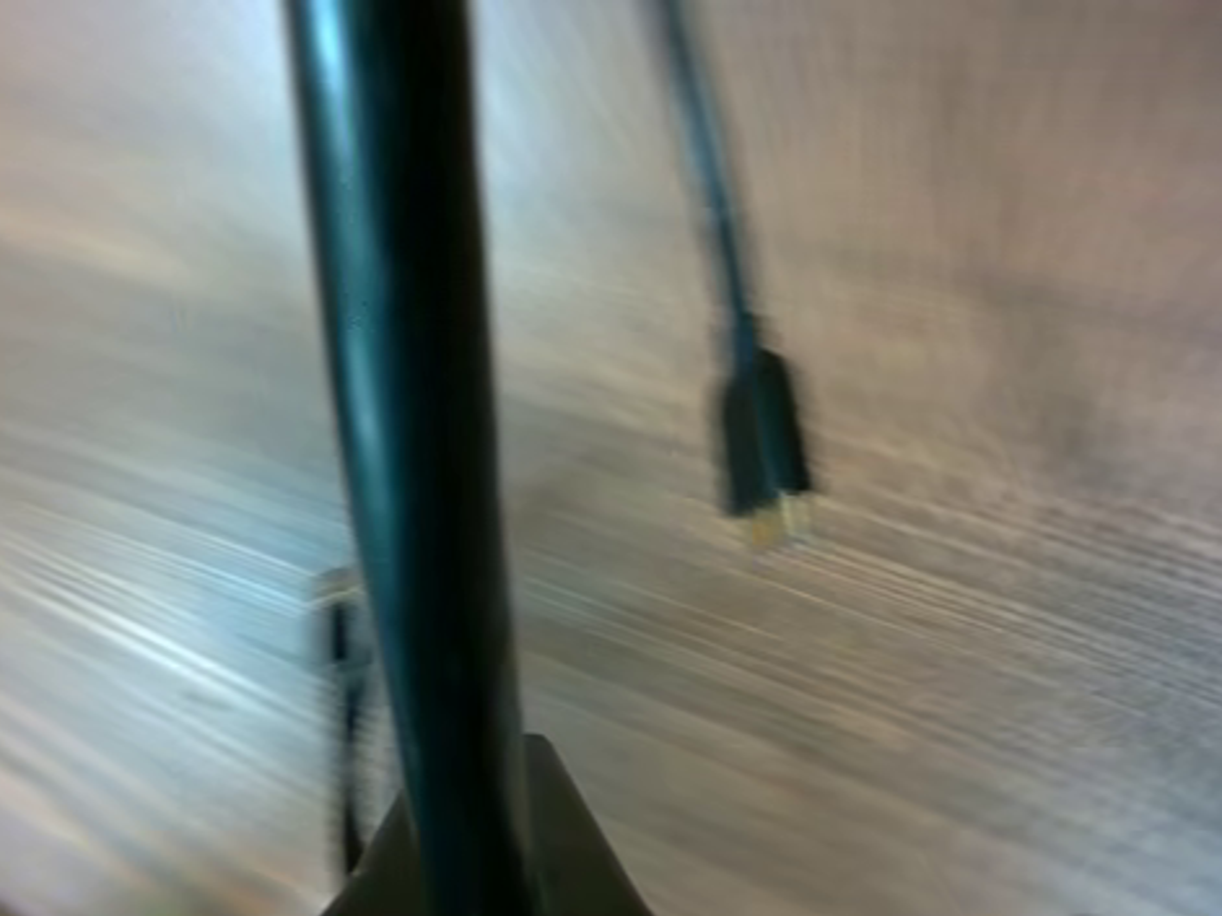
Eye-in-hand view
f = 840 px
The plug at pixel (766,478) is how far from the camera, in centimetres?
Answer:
22.8 cm
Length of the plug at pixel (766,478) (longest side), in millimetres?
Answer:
53 mm
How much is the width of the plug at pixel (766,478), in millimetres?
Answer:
20 mm
